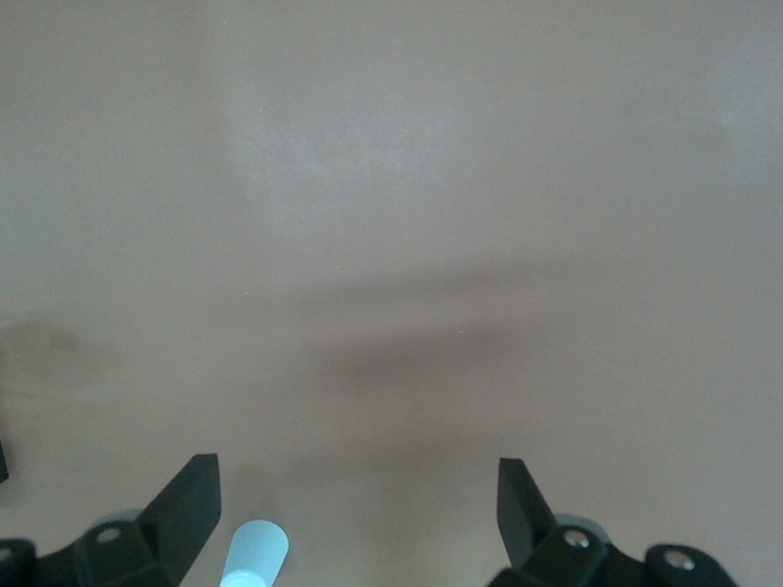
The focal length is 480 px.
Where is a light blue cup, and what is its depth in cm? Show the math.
Pixel: (253, 552)
Edges: (229, 549), (283, 563)
Size in pixels = sqrt((283 - 229)^2 + (563 - 549)^2) = 56 px
True size: about 7.0 cm
Depth = focal length * true size / size in pixels = 480 * 7.0 / 56 = 60.0 cm
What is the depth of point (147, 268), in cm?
56.6
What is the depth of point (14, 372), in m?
0.586
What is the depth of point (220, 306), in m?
0.576
